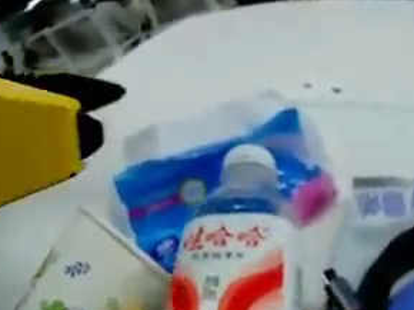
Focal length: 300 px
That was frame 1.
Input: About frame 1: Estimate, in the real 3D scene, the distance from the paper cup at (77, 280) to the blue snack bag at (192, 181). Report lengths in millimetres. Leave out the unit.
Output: 101
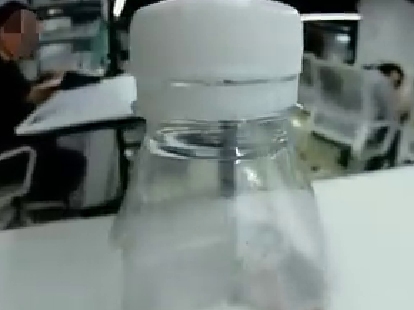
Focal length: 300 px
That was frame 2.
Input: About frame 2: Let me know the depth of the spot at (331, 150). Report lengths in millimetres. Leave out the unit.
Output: 1964
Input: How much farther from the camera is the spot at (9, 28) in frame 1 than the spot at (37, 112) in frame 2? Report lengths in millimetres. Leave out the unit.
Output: 3906
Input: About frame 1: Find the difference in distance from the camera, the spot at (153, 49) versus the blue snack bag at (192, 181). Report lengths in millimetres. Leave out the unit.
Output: 469
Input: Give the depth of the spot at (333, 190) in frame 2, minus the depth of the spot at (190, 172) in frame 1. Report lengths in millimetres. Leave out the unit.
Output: 265
